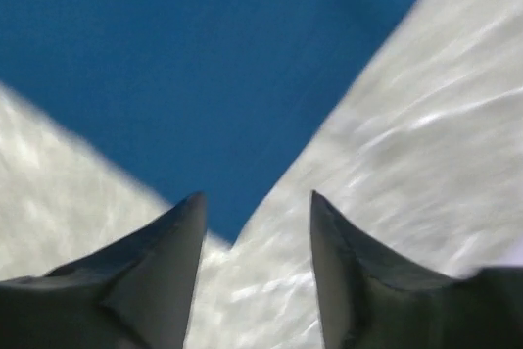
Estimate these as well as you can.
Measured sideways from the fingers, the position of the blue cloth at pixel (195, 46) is 0.05 meters left.
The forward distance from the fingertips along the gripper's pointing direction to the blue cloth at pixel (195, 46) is 0.14 meters.
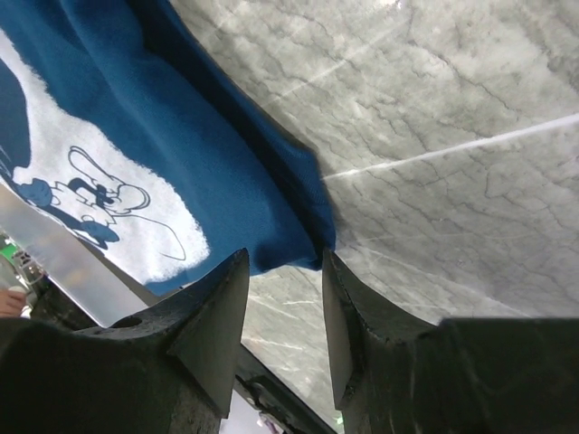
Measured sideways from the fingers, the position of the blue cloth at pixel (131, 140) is 0.07 meters left.
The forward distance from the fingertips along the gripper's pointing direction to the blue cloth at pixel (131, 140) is 0.05 meters.
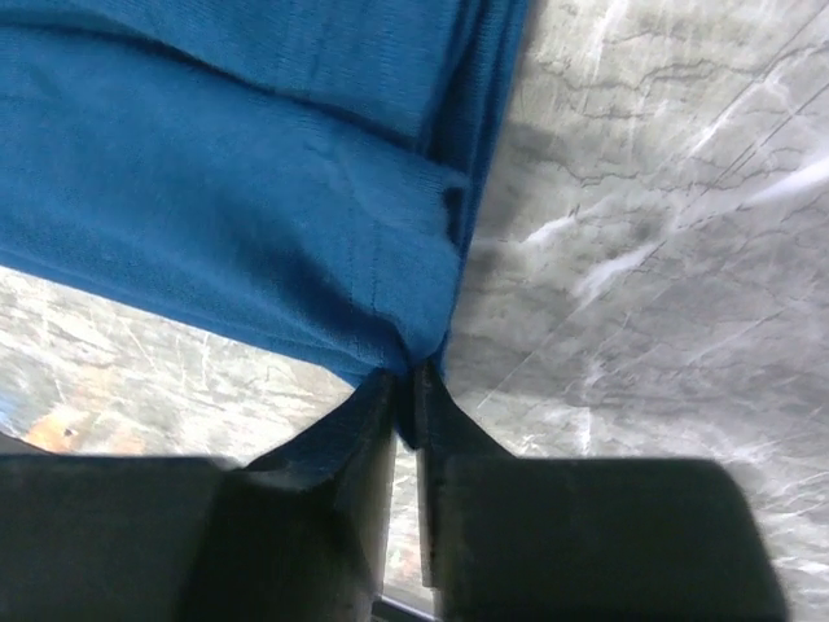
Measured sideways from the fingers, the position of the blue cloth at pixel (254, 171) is 0.03 meters left.
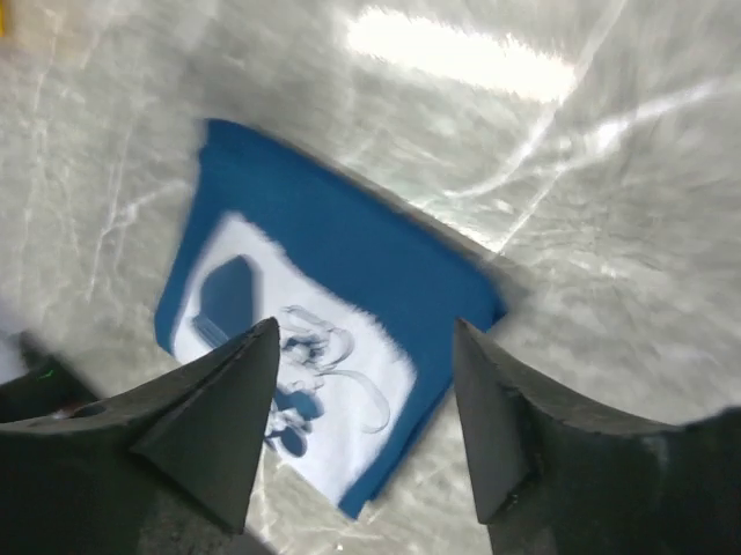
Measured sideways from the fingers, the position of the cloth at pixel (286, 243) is 0.06 meters left.
